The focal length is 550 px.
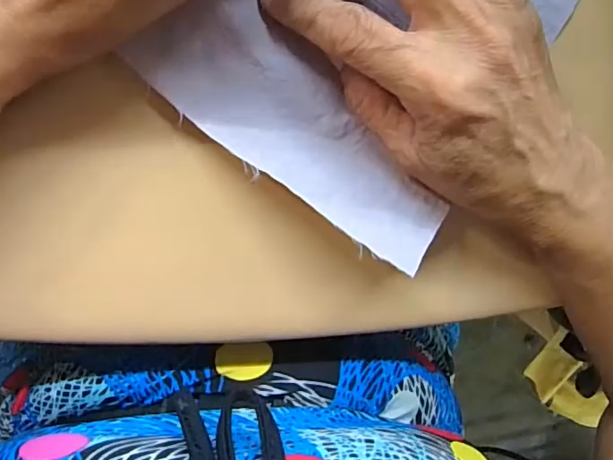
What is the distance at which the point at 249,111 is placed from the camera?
0.192 metres

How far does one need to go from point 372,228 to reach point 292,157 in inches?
1.49

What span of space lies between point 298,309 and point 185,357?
2.64 inches

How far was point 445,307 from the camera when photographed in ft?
0.771

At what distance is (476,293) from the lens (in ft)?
0.767

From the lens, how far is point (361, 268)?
0.222 m

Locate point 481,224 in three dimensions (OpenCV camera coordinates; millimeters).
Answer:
(75, -1, 225)

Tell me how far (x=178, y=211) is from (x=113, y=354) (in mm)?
99

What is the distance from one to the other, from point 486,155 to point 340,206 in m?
0.053

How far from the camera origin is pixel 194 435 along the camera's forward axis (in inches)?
7.30

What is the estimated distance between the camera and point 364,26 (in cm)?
16.0

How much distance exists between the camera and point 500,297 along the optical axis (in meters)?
0.236

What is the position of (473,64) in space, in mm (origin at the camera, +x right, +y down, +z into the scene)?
(52, -48, 157)

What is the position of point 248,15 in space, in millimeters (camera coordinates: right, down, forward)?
(-19, -75, 182)

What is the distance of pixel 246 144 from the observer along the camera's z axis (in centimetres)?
18.8

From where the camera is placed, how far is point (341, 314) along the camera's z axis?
22.6 centimetres
